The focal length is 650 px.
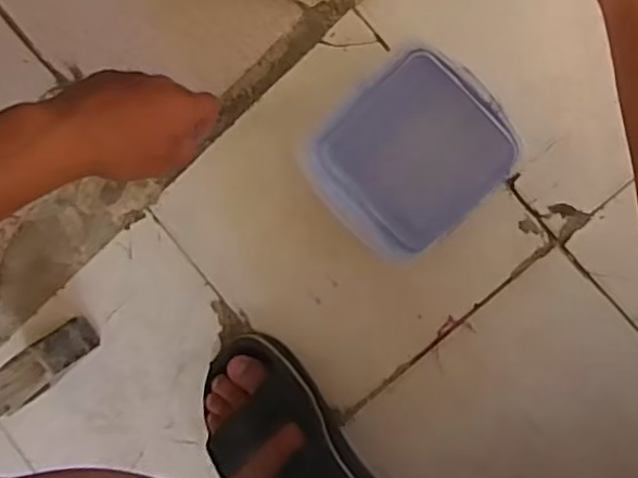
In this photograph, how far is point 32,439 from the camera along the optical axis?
0.810 metres

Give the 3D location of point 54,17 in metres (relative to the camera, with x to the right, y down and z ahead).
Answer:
(-0.274, -0.239, 0.712)

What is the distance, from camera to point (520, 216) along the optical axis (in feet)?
1.929

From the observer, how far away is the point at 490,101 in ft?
1.789

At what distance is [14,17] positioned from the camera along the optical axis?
2.355 ft

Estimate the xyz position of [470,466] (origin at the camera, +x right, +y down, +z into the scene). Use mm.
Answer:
(148, 212, 634)

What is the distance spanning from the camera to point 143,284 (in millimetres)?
736

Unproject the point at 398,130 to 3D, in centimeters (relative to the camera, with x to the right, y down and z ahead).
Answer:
(7.7, -10.4, 59.6)

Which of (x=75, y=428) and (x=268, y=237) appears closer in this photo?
(x=268, y=237)

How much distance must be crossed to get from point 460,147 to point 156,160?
0.269m

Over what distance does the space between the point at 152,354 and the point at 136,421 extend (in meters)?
0.074

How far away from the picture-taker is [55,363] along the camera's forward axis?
0.714 metres

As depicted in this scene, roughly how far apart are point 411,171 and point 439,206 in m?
0.043

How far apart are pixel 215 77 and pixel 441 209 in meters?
0.262

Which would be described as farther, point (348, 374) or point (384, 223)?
point (348, 374)

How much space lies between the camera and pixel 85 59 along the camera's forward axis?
0.707m

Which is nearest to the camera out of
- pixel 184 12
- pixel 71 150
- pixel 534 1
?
pixel 71 150

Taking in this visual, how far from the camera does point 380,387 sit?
663mm

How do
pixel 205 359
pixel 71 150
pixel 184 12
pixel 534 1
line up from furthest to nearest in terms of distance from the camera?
pixel 205 359
pixel 184 12
pixel 534 1
pixel 71 150

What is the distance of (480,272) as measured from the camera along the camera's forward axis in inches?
24.00

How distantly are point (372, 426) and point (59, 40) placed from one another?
513mm

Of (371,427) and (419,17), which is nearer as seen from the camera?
(419,17)

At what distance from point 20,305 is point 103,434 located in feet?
0.551
